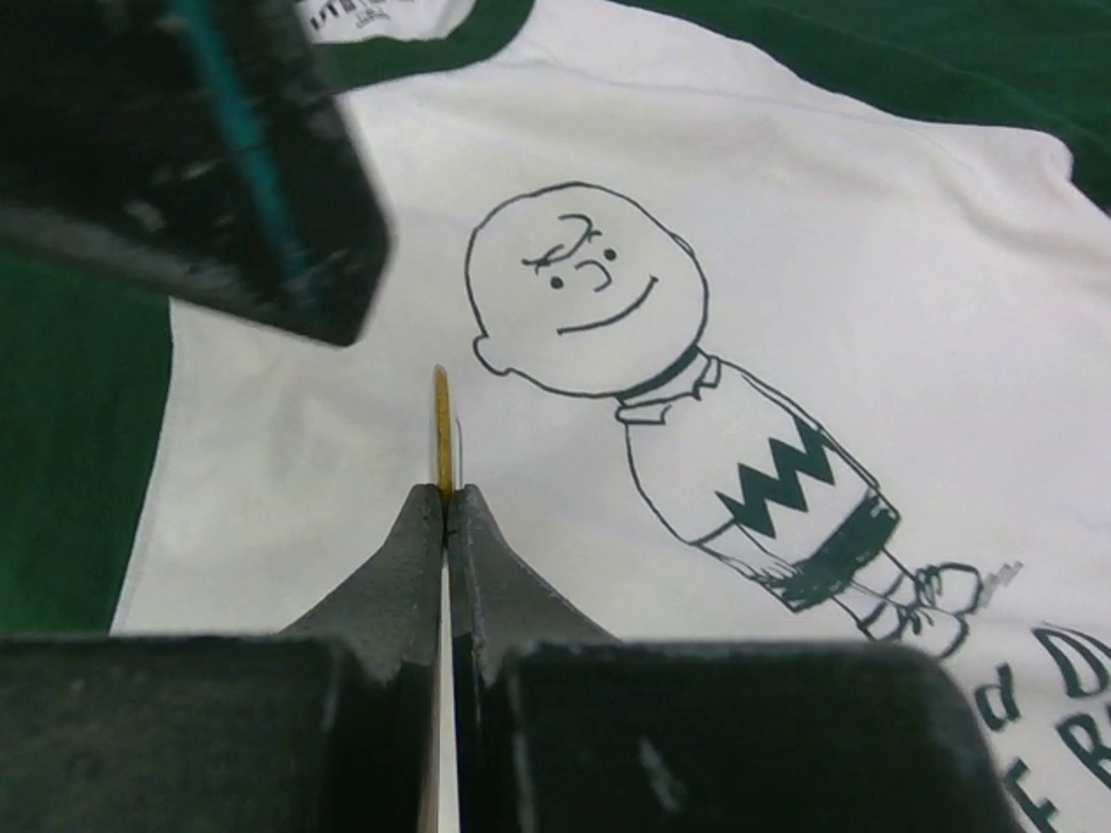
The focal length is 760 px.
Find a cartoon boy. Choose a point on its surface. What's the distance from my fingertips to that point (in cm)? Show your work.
Where the fingertips would meet: pixel (447, 500), depth: about 15.0 cm
Cartoon boy: pixel (586, 279), depth: about 28.4 cm
Ahead = object depth - fingertip depth = 28.4 - 15.0 = 13.4 cm
Right of the fingertips: about 5.1 cm
Down from the fingertips: about -6.7 cm
Distance = sqrt(ahead^2 + right^2 + down^2) = sqrt(13.4^2 + 5.1^2 + (-6.7)^2) = 15.8 cm
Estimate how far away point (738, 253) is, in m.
0.298
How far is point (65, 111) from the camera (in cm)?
5.3
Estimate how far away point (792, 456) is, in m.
0.266
